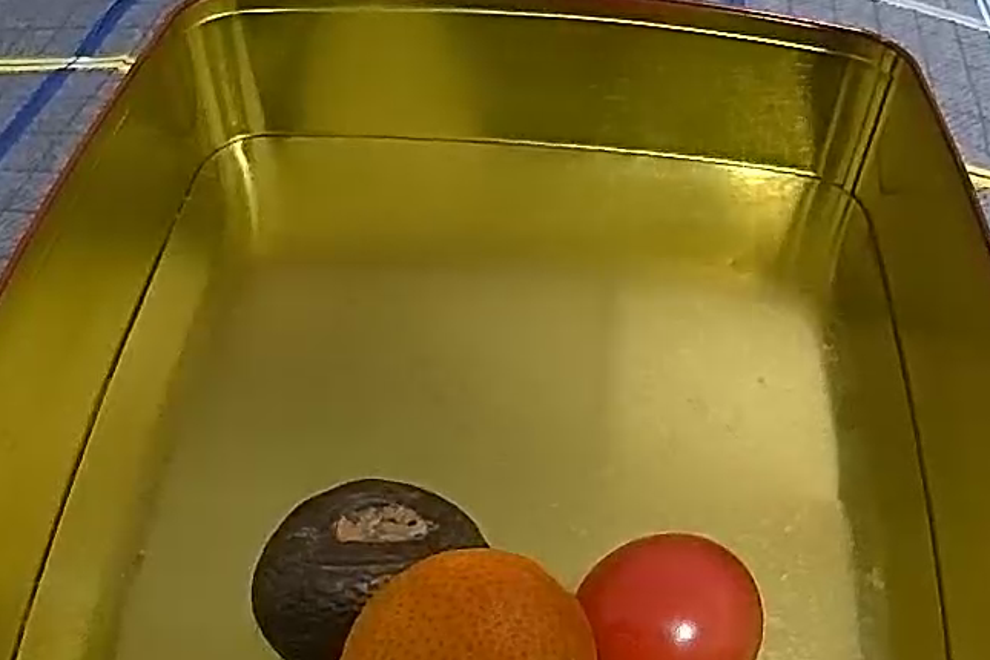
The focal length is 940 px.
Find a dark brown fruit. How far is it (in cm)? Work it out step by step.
Position in the image: (343, 541)
Edge pixels: (263, 633), (430, 491)
Apparent size = √((430 - 263)² + (633 - 491)²) = 219 px
Physical size ≈ 3.6 cm
Depth = focal length · physical size / apparent size = 940 · 3.6 / 219 = 15.5 cm
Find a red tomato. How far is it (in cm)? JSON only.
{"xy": [674, 611], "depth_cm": 14.0}
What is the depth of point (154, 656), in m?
0.166
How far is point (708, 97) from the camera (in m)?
0.216
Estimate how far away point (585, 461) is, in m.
0.187
